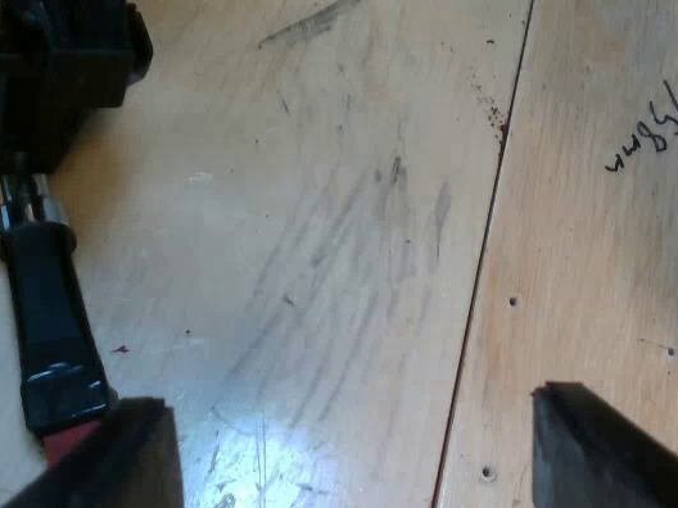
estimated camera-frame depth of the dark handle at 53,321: 25.5 cm
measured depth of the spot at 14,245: 26.5 cm
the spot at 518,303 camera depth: 31.8 cm
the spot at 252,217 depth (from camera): 31.0 cm
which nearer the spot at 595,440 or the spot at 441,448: the spot at 595,440
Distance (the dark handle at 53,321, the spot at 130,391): 3.8 cm
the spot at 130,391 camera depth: 27.3 cm
